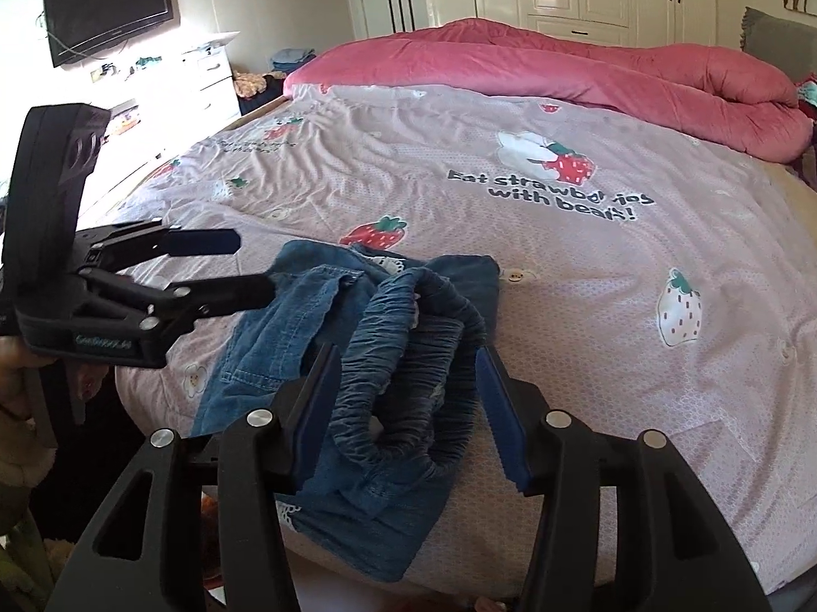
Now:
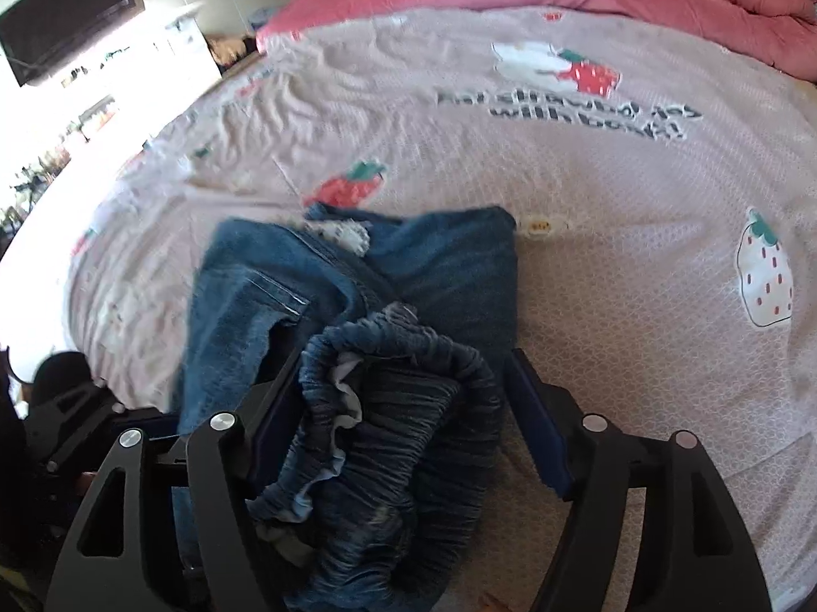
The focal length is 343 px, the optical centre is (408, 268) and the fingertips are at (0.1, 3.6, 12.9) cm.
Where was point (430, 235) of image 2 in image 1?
[445, 268]
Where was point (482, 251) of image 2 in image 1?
[479, 281]
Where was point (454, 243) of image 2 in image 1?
[461, 273]
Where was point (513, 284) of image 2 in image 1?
[495, 308]
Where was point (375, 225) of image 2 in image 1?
[406, 261]
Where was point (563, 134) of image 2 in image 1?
[541, 213]
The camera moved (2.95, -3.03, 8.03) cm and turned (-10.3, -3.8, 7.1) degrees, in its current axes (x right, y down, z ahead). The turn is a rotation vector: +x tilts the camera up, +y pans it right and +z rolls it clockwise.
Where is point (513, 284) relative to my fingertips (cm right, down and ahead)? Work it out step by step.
Match in image 1: (495, 308)
Lens distortion: small
With the camera's turn undone = (495, 308) rotated by (10.3, 3.8, -7.1) degrees = (520, 234)
Disparity in y = 234 - 284 = -50 px
Pixels from centre = 234 - 268 = -34 px
Depth = (focal length * move down - pixels from centre * move ahead) / disparity = (343 * (-3.03) - (-34) * 8.03) / (-50) = (-1039.29 - (-273.02)) / (-50) = -766.27 / (-50) = 15.3 cm
Right of the camera = (x - centre x) * depth / focal length = (513 - 408) * 15.3 / 343 = 4.7 cm
Down from the camera = (y - centre y) * depth / focal length = (284 - 268) * 15.3 / 343 = 0.7 cm
Offset = (right, down, depth) - fingertips = (4.7, 0.7, 15.3) - (0.1, 3.6, 12.9) = (4.6, -2.9, 2.4) cm
Is that point where the fingertips would close? no
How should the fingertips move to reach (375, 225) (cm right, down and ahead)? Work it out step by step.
Match in image 1: (406, 261)
Lens distortion: small
With the camera's turn undone = (406, 261) rotated by (10.3, 3.8, -7.1) degrees = (424, 197)
Disparity in x = 424 - 375 = 49 px
Pixels from centre = 424 - 408 = 16 px
Depth = (focal length * move right - pixels from centre * move ahead) / disparity = (343 * 2.95 - 16 * 8.03) / 49 = (1011.85 - 128.48) / 49 = 883.37 / 49 = 18.0 cm
Right of the camera = (x - centre x) * depth / focal length = (375 - 408) * 18.0 / 343 = -1.7 cm
Down from the camera = (y - centre y) * depth / focal length = (225 - 268) * 18.0 / 343 = -2.3 cm
Offset = (right, down, depth) - fingertips = (-1.7, -2.3, 18.0) - (0.1, 3.6, 12.9) = (-1.8, -5.9, 5.1) cm
Is that point where the fingertips would close? no
